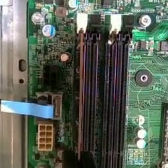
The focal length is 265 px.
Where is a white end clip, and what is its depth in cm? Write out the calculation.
Position in the image: (81, 22)
Edge pixels: (81, 13), (81, 33)
Size in pixels = 33 − 13 = 20 px
Actual size ≈ 1.2 cm
Depth = focal length × actual size ÷ size in pixels = 265 × 1.2 ÷ 20 = 15.9 cm
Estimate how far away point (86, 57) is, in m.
0.174
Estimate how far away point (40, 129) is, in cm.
17.6
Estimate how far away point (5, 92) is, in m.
0.197
